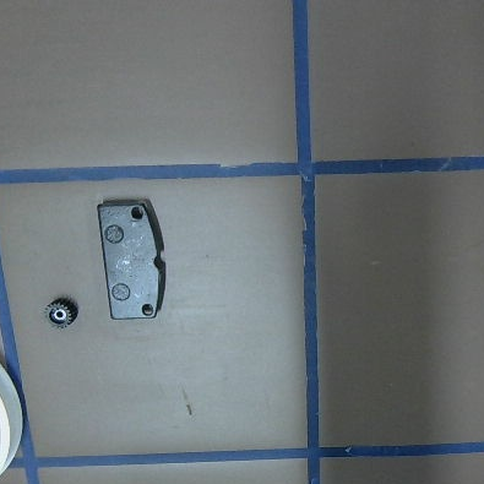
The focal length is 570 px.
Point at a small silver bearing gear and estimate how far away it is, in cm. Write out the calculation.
Location: (63, 311)
Edge pixels: (49, 321), (74, 304)
Size in the image = sqrt((74 - 49)^2 + (321 - 304)^2) = 30 px
Real size: about 2.3 cm
Depth = focal length * real size / size in the image = 570 * 2.3 / 30 = 43.7 cm
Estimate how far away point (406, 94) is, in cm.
40.8
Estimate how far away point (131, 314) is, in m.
0.438
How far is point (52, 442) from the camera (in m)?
0.478
